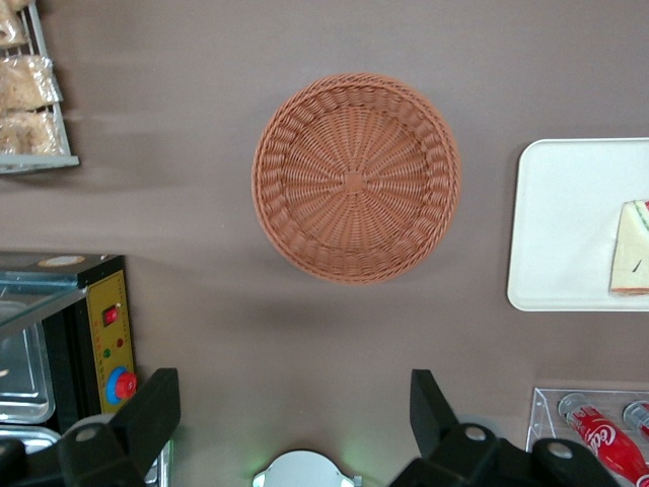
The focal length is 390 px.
Point to any basket, then give the depth in inches. It may not be in the frame, in which case answer "absent".
<354, 177>, 23.2in
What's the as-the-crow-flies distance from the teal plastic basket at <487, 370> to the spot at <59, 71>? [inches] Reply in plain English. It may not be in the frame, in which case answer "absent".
absent
the depth at the spot at <229, 444>? [inches] Reply in plain English.
Approximately 28.5in.
